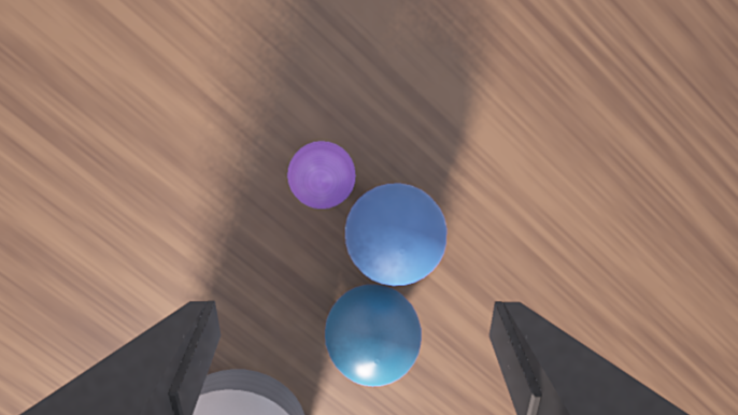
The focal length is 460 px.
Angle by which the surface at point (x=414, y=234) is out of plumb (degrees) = 68
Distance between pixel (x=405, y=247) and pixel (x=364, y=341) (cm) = 4.0
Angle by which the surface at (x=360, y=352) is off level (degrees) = 21
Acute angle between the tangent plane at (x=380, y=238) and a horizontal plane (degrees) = 26
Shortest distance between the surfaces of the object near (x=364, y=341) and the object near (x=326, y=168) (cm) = 3.6
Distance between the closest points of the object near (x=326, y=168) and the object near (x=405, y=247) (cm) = 0.4
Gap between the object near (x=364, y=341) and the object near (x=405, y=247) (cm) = 0.4
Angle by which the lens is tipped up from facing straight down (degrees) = 15
